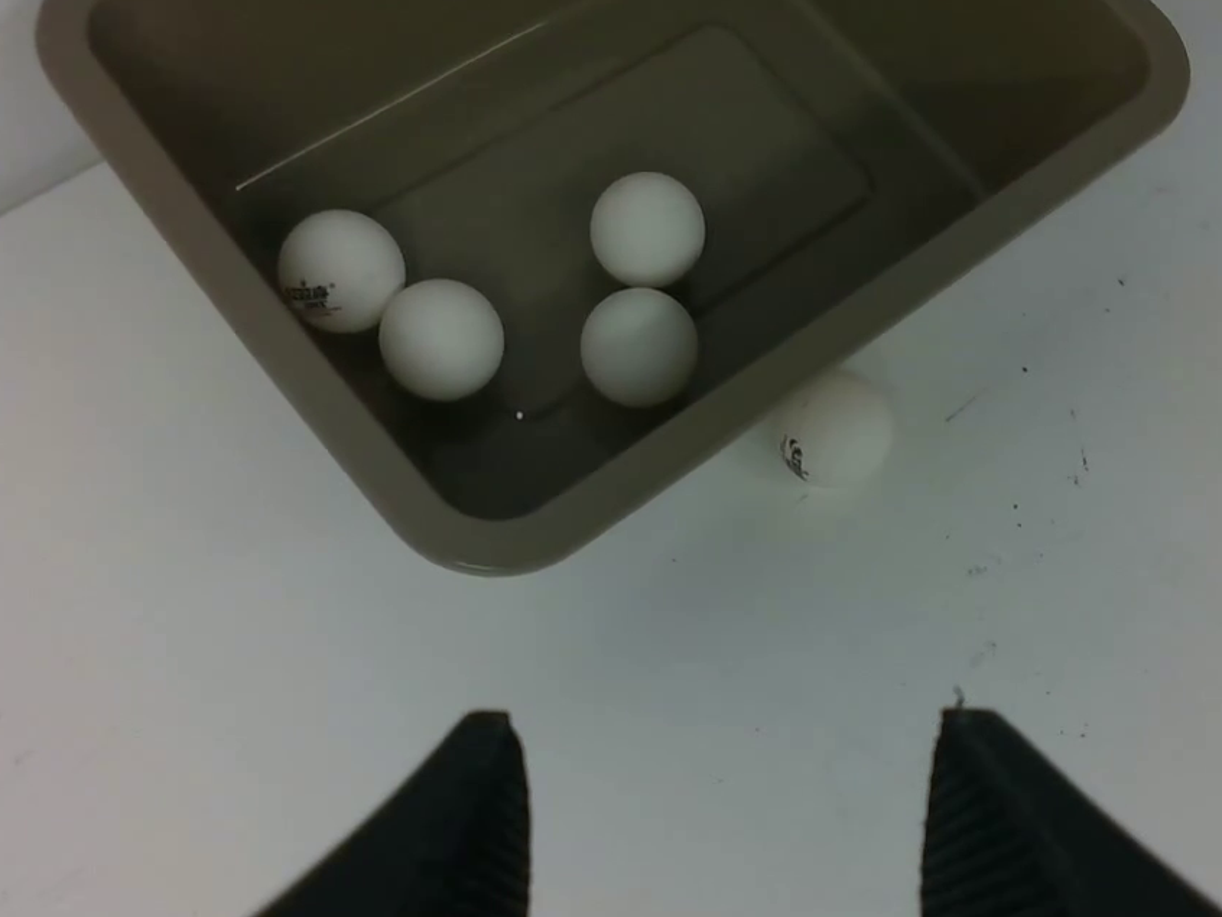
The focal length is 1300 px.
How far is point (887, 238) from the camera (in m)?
0.503
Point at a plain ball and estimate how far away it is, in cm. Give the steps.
Position in the image: (444, 332)
Endpoints: (379, 340), (503, 340)
Span in pixels = 503 - 379 = 124 px
True span ≈ 4.0 cm
Depth = focal length · true span / span in pixels = 1300 · 4.0 / 124 = 41.9 cm
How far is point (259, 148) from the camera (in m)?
0.457
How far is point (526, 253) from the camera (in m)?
0.473
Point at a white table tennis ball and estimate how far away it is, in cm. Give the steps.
Position in the image: (341, 267)
Endpoints: (288, 235), (386, 304)
Span in pixels = √((386 - 288)² + (304 - 235)²) = 120 px
True span ≈ 3.6 cm
Depth = focal length · true span / span in pixels = 1300 · 3.6 / 120 = 39.0 cm
